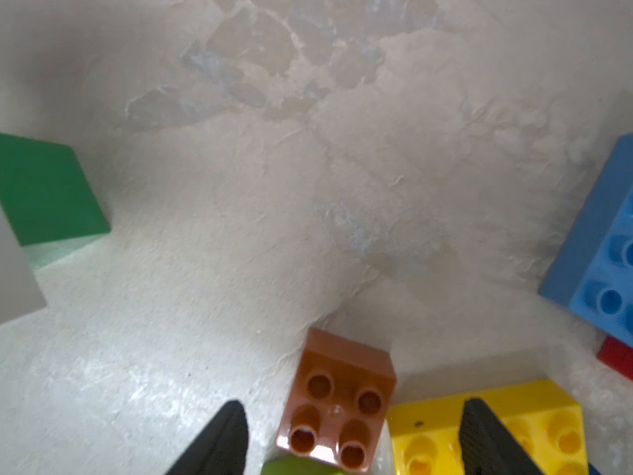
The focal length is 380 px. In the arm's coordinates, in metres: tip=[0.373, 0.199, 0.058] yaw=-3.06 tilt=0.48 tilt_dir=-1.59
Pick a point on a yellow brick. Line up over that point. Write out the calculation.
Yellow brick: pixel (535, 409)
Spot straight below the gripper: (351, 386)
Gap right in the image ≈ 0.061 m
Gap up in the image ≈ -0.009 m
Image right, in the arm's axes = (cos(yaw), sin(yaw)) = (cos(-3.06), sin(-3.06)) = (-0.997, -0.082)
Image up, in the arm's axes = (-sin(yaw), cos(yaw)) = (0.082, -0.997)
Move = gap right · image right + gap up · image up = 0.061 · (-0.997, -0.082) + (-0.009) · (0.082, -0.997) = (-0.062, 0.004) m
New position = tip + move = (0.373, 0.199) + (-0.062, 0.004) = (0.311, 0.203) m
Length of the move = √((-0.062)² + 0.004²) = 0.062 m
Lined up to begin with (within 0.02 m)? 0.062 ≥ 0.02, so no
